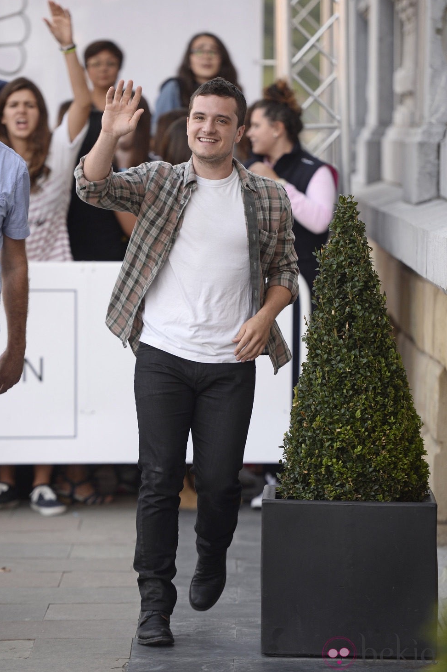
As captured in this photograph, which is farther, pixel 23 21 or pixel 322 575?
pixel 23 21

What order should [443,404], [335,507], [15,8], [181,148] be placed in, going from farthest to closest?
[15,8] > [181,148] > [443,404] > [335,507]

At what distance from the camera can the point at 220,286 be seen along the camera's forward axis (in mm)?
7301

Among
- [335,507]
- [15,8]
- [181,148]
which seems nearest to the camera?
[335,507]

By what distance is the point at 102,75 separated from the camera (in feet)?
45.9

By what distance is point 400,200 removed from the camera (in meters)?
12.7

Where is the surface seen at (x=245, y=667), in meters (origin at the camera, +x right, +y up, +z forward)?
(0.08, -1.17, 7.02)

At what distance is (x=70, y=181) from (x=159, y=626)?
5075 millimetres

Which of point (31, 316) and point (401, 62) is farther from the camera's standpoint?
point (401, 62)

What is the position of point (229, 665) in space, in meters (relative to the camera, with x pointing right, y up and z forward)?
(0.02, -1.17, 7.06)

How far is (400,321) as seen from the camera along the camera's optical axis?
12.0 m

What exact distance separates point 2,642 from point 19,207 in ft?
5.44

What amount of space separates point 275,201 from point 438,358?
7.56ft

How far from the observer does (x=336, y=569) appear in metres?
6.96

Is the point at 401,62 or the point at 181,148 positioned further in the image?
the point at 401,62

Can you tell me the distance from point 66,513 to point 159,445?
455cm

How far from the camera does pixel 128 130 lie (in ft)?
22.3

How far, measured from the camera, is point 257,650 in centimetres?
736

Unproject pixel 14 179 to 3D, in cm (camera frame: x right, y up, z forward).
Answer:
(-75, 56, 714)

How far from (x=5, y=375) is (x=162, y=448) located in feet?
2.33

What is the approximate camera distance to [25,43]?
1622 cm

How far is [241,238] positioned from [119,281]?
54 centimetres

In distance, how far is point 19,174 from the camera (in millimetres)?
7187
